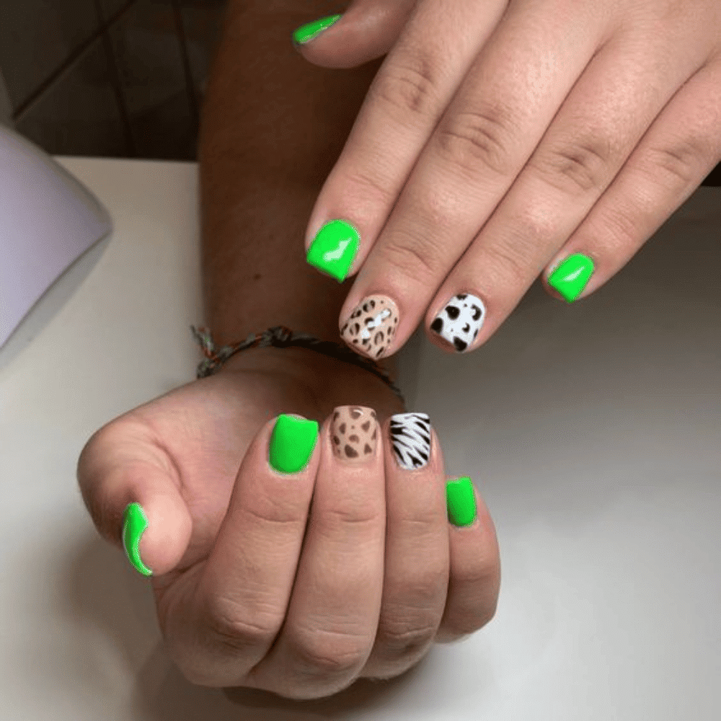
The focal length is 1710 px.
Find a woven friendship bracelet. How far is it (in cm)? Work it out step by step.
Position in the image: (281, 342)
Edges: (197, 342), (386, 371)
Apparent size = √((386 - 197)² + (371 - 342)²) = 191 px
Real size ≈ 6.0 cm
Distance from the camera = focal length × real size / apparent size = 1710 × 6.0 / 191 = 53.7 cm
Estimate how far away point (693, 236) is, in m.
0.583
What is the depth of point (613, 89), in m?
0.443
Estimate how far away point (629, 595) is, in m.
0.458
